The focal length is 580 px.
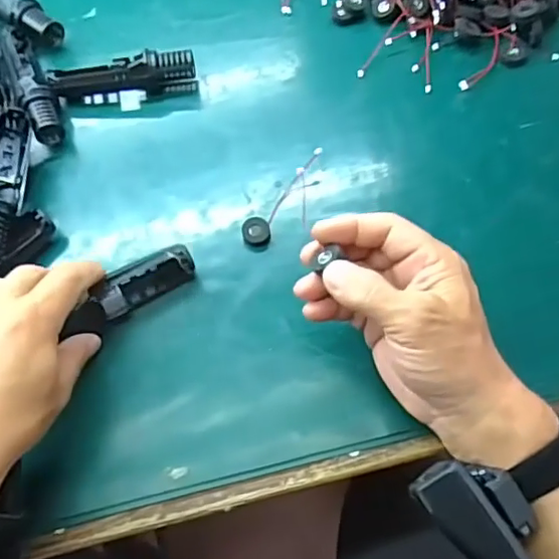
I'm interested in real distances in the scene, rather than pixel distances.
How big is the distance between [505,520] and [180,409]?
0.200 m

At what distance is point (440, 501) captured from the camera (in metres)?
0.305

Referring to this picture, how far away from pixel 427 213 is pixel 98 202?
0.827 feet

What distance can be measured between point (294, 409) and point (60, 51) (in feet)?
1.240

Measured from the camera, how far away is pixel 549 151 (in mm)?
453

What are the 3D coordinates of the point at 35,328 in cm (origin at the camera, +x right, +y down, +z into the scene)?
(-13.6, 2.7, 32.3)

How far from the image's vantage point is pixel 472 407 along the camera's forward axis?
31.4cm

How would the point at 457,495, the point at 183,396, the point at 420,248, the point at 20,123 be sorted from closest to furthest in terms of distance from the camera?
the point at 457,495
the point at 420,248
the point at 183,396
the point at 20,123

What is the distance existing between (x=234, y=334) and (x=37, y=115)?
9.20 inches

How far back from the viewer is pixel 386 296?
12.33 inches

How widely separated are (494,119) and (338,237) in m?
0.213

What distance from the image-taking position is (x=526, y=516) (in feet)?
0.993

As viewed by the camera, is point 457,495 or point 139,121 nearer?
point 457,495

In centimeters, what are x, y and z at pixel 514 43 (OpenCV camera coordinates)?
(19.8, -19.9, 49.0)

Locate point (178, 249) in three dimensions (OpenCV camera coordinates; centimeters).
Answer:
(-7.0, -2.1, 40.4)

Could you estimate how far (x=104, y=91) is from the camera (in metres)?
0.488

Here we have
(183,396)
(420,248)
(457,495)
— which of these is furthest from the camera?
(183,396)

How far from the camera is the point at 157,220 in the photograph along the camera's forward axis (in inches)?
17.42

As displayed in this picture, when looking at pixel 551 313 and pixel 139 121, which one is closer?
pixel 551 313

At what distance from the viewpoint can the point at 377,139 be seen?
1.542 feet

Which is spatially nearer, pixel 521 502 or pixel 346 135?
pixel 521 502

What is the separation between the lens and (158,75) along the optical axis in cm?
47.2

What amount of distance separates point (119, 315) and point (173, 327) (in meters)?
0.044
